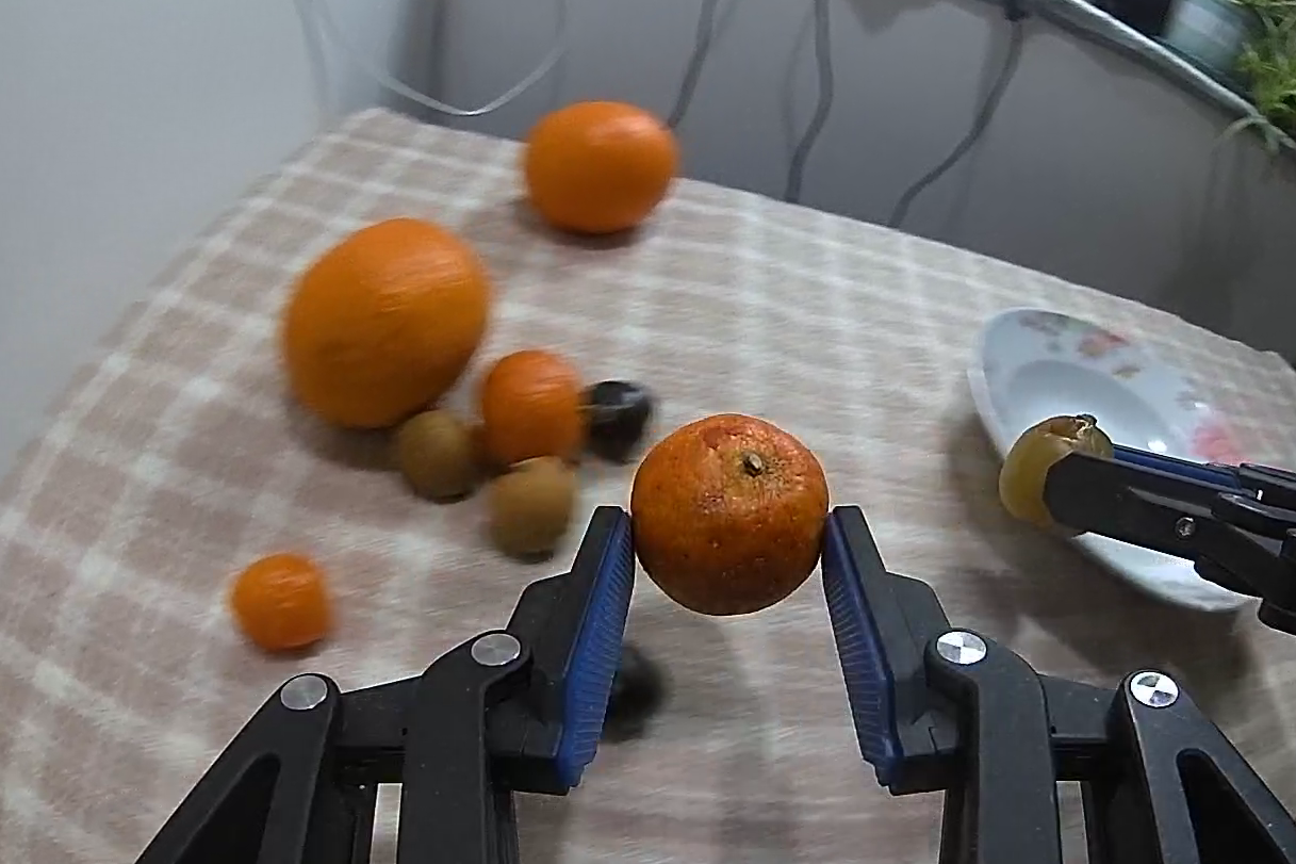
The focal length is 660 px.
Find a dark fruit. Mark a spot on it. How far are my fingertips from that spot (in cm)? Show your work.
Where the fingertips would meet: at (728, 528), depth ≈ 13.1 cm
Dark fruit: at (620, 410), depth ≈ 20.9 cm
Ahead = object depth - fingertip depth = 20.9 - 13.1 = 7.8 cm
Right of the fingertips ≈ -3.5 cm
Down from the fingertips ≈ -1.8 cm
Total distance = sqrt(ahead^2 + right^2 + down^2) = sqrt(7.8^2 + (-3.5)^2 + (-1.8)^2) = 8.7 cm
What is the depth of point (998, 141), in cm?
54.6
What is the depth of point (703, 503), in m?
0.11
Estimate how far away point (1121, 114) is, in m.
0.52
